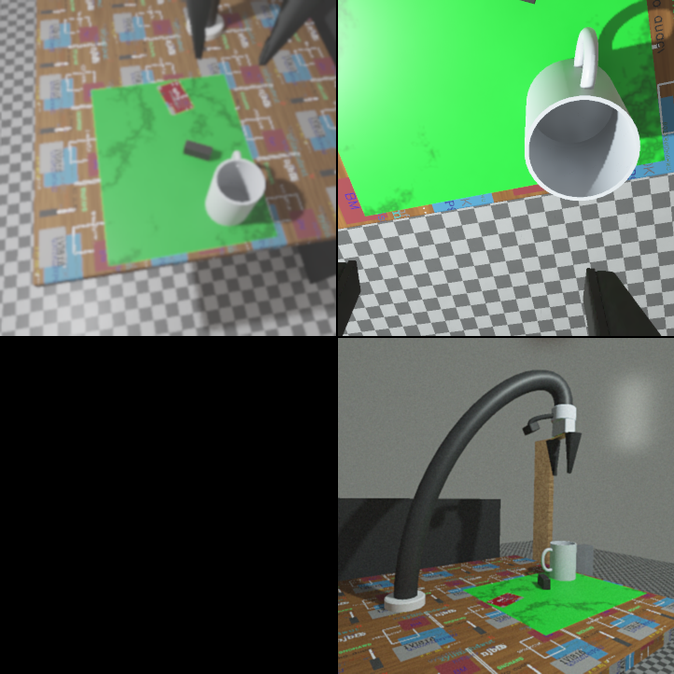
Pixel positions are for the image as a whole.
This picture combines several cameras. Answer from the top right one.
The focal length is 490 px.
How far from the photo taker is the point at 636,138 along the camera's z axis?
0.344 meters

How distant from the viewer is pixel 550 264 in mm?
1539

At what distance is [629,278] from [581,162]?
122.4 cm

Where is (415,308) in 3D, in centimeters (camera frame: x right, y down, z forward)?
(-30.6, 47.7, 164.6)

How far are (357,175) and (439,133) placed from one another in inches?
3.91

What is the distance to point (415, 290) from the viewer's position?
161.3cm

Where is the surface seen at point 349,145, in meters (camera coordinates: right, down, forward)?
(-0.155, -0.023, 0.478)

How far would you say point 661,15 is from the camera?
0.412 m

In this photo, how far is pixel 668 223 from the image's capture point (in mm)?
1452

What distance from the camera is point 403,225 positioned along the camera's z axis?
1.504 m

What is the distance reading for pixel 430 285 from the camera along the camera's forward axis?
159.9 centimetres

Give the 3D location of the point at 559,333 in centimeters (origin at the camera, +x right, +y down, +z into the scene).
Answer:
(18.2, 56.3, 166.0)

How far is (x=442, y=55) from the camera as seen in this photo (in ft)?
1.428

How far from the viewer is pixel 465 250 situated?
1.533 m

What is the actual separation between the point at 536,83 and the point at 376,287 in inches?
53.69
